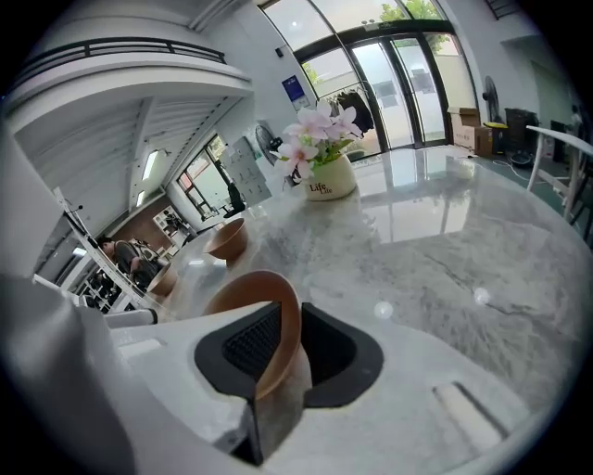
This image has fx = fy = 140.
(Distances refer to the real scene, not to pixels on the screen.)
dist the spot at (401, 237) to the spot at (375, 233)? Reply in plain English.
About 34 millimeters, straight-line.
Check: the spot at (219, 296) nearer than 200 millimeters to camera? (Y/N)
Y.
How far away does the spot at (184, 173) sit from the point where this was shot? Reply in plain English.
It's about 4308 millimeters away.
